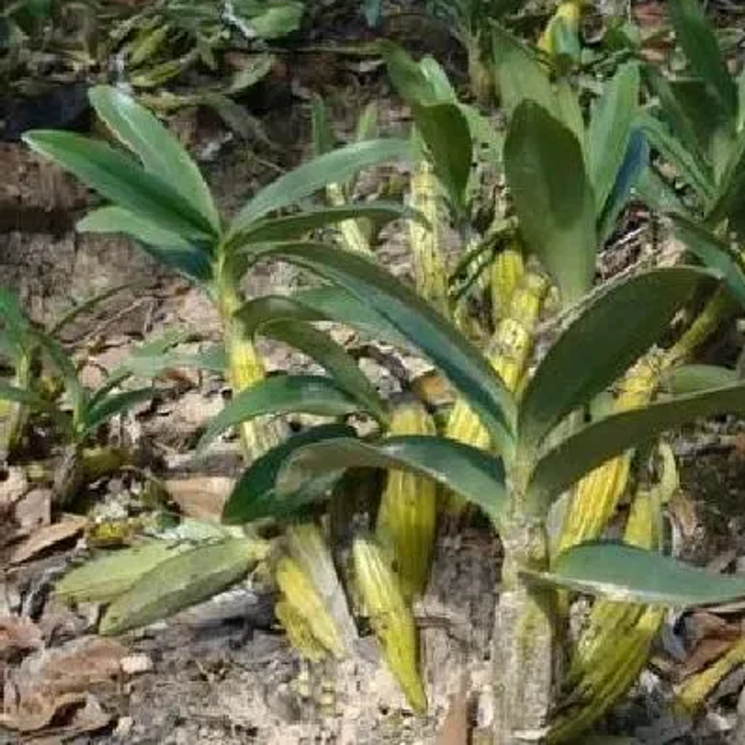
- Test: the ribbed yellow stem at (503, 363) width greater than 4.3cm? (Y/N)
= N.
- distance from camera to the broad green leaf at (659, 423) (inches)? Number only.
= 33.3
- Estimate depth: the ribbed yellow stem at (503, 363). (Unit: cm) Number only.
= 107.0
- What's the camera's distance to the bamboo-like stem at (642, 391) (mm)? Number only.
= 1133
